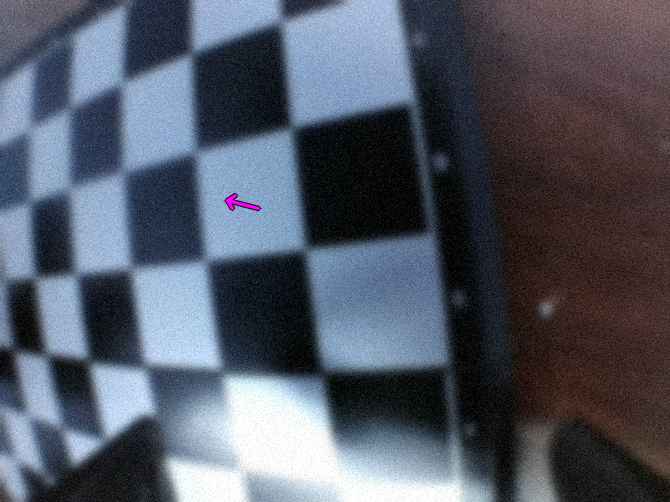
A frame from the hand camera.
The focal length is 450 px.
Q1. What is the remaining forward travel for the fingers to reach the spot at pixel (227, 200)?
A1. 1.9 inches ahead.

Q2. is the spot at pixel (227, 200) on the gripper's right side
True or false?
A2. False.

